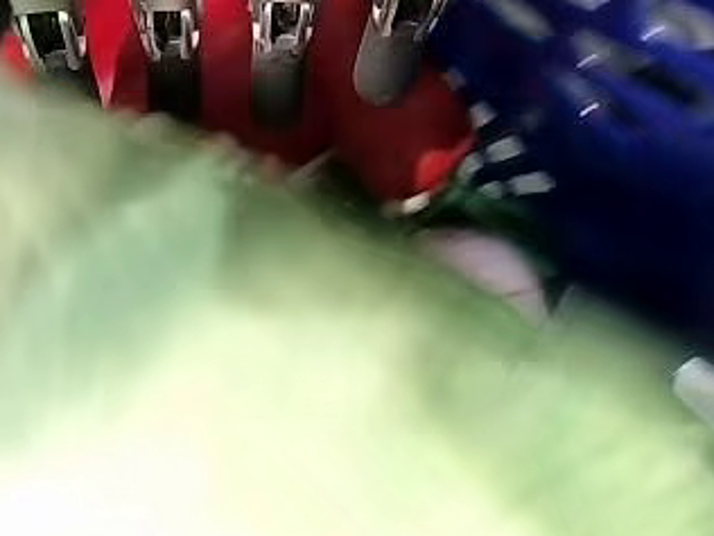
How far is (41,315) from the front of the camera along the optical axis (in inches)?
3.77

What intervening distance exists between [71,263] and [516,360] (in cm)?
6.9

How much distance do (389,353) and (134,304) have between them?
0.039 metres

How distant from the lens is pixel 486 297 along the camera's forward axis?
12.3 cm

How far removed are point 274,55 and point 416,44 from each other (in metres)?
0.028

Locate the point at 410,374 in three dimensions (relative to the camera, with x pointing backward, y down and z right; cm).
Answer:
(-11.2, 1.6, 0.8)

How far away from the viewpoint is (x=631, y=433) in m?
0.121

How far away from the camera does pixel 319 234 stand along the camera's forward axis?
112 mm

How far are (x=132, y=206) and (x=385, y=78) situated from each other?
78mm

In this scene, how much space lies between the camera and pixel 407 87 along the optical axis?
0.179 m

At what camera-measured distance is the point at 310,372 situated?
0.108 meters

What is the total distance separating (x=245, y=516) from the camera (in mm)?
105

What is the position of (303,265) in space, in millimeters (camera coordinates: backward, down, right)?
(-109, 0, -8)

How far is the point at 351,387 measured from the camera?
10.9cm

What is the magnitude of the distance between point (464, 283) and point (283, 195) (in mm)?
33

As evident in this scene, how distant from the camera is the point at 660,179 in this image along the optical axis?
0.588 feet

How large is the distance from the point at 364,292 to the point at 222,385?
0.085 feet

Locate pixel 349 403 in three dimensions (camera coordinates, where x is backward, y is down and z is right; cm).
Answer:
(-10.9, 2.0, -0.1)
